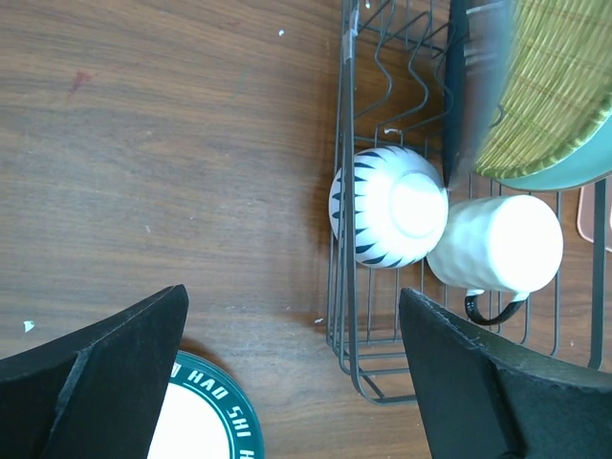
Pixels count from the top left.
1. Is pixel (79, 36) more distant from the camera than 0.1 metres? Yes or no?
Yes.
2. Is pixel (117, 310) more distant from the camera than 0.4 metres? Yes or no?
No.
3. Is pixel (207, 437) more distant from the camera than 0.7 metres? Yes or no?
No.
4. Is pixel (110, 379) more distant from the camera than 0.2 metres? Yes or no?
No.
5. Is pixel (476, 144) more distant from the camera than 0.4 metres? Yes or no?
No.
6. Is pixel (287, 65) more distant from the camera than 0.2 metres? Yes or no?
Yes.
